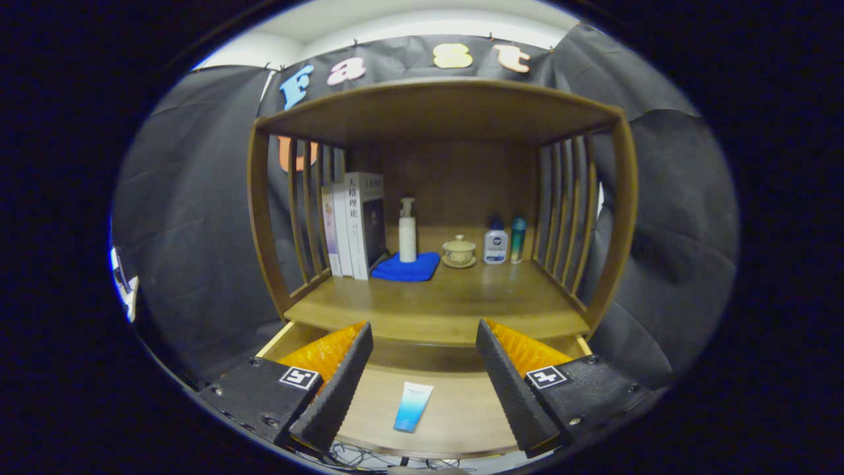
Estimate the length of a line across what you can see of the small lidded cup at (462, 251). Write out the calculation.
Real span ≈ 7.9 cm
Edges: (443, 251), (475, 251)
Apparent span = 475 - 443 = 32 px
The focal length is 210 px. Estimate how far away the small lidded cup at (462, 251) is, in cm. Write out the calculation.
Distance from the camera = focal length * real span / apparent span = 210 * 7.9 / 32 = 51.8 cm
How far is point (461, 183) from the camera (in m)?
0.526
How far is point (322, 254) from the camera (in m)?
0.468
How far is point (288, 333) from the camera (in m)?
0.278
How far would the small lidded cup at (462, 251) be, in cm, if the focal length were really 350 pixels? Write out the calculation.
Distance from the camera = focal length * real span / apparent span = 350 * 7.9 / 32 = 86.4 cm
